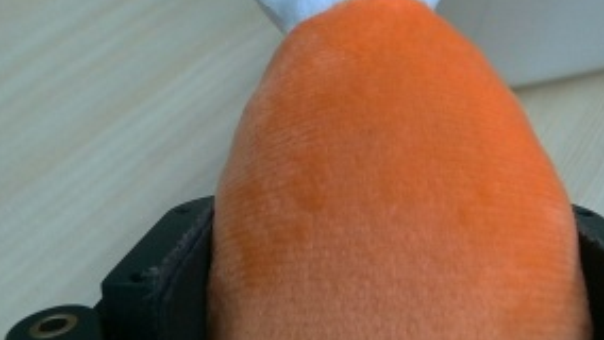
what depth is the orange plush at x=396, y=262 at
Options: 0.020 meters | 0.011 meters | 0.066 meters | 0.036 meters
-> 0.066 meters
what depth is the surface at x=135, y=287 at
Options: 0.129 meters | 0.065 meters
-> 0.065 meters
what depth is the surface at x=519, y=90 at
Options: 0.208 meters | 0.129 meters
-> 0.208 meters
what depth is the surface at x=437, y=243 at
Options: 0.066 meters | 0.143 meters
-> 0.066 meters
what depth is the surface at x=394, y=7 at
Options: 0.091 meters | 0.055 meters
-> 0.091 meters
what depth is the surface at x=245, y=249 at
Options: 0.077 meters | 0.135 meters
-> 0.077 meters
